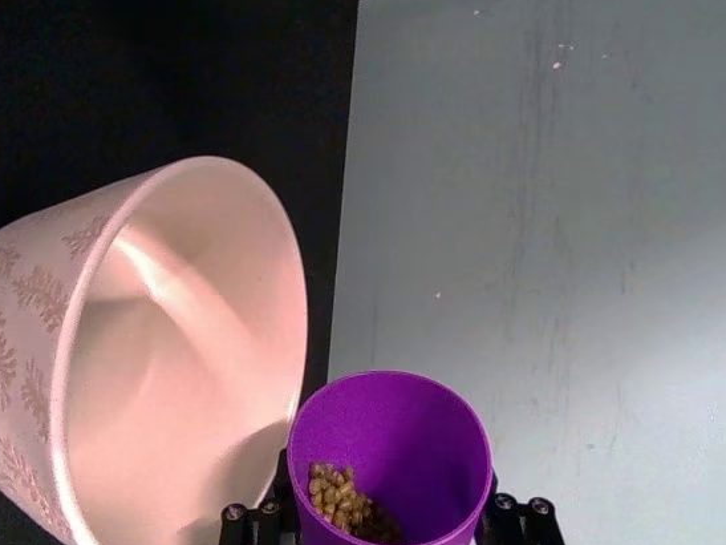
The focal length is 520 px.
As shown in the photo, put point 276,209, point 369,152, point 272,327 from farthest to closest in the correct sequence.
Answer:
point 369,152
point 272,327
point 276,209

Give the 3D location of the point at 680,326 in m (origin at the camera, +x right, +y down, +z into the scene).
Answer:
(0.386, 0.066, 0.645)

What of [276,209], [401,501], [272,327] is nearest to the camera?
[401,501]

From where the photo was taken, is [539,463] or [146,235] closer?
[146,235]

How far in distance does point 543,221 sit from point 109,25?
0.598 m

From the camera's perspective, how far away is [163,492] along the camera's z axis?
7.53 inches

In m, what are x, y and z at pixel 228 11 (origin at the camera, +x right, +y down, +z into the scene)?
(-0.077, -0.150, 0.296)

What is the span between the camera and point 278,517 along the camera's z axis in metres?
0.134

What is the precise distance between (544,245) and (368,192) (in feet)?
0.854

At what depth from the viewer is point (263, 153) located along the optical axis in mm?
342

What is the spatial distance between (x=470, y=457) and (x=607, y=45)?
707mm

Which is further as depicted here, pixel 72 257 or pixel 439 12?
pixel 439 12

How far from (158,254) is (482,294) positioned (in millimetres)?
560

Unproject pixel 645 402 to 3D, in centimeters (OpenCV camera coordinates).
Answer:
(34.8, 16.0, 65.0)

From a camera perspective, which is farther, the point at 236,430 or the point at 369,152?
the point at 369,152

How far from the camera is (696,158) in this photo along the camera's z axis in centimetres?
65.4

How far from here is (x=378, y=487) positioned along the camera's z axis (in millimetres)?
171

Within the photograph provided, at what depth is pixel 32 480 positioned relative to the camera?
0.120 meters

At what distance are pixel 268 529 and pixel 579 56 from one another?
0.741 metres

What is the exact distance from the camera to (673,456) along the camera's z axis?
0.637 meters

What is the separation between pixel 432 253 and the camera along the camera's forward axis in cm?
74.3

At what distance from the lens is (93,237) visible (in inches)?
4.83

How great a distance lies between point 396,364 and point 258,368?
53.3 cm
